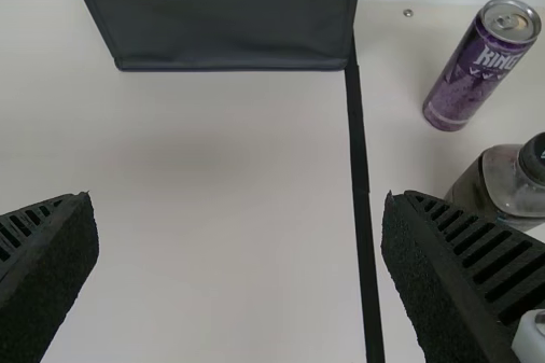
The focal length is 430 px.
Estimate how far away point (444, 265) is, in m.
0.082
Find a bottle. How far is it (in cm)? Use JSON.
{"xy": [514, 185], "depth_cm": 33.0}
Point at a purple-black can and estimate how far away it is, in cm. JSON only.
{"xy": [504, 29], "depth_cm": 37.7}
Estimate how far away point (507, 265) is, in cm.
7.9
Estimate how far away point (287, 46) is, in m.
0.507
